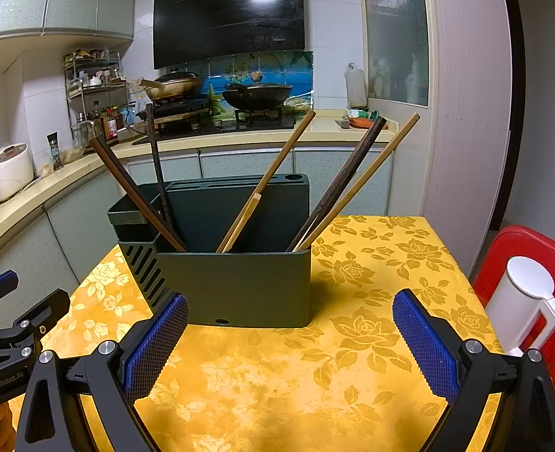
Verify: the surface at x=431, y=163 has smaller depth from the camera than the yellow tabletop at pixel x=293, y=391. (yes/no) No.
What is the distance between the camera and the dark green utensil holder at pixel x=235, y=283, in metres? Around 0.253 m.
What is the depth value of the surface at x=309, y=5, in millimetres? Around 1005 mm.
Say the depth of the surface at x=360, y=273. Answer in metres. Around 0.363 m.
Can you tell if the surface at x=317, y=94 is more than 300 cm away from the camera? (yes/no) No.
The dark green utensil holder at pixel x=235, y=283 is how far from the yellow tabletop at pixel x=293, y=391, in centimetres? Around 12.6 cm.
